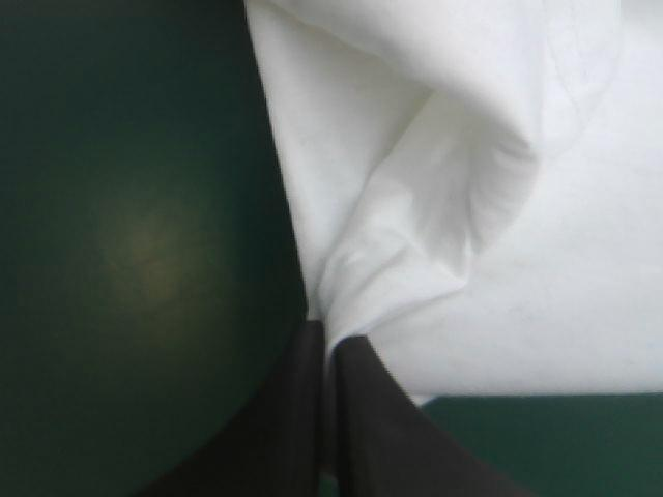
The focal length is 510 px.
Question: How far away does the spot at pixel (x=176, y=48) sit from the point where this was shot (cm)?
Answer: 15.6 centimeters.

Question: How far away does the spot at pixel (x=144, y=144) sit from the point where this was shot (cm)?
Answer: 16.1 centimeters.

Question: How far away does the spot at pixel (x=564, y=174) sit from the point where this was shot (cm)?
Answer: 14.0 centimeters.

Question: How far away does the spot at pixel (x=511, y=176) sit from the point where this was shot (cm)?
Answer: 12.8 centimeters.

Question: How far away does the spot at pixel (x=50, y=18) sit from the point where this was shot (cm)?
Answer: 15.4 centimeters.

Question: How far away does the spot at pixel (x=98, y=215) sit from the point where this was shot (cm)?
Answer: 16.2 centimeters.

